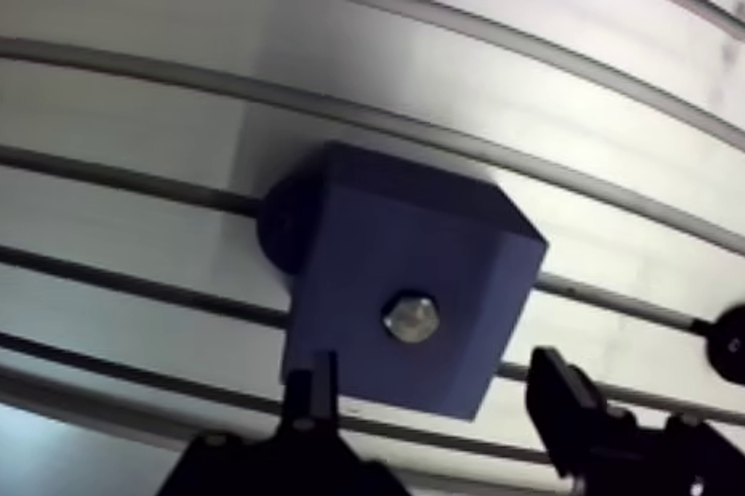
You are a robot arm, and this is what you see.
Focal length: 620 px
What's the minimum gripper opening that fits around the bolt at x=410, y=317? 17 mm
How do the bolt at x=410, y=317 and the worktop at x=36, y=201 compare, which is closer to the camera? The bolt
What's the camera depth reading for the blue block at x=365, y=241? 194 mm
